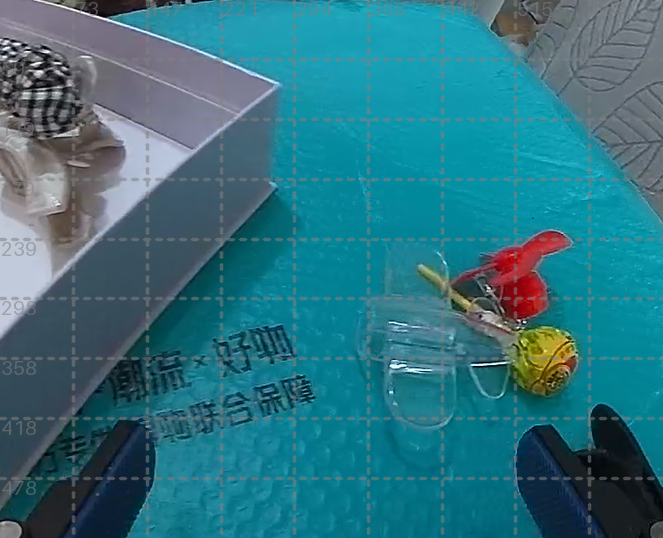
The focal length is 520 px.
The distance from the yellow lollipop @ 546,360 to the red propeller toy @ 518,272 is 39 mm.
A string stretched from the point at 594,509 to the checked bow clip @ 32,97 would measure 201 mm.
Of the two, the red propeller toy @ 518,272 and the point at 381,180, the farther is the point at 381,180.
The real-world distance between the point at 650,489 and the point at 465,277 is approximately 115 mm.
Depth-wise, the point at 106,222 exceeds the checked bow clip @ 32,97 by 50 mm.
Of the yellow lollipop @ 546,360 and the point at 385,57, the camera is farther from the point at 385,57.
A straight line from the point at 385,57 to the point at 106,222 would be 200 mm long.
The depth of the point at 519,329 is 201 mm.
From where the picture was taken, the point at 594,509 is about 74 mm away.
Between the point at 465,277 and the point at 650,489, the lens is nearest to the point at 650,489.
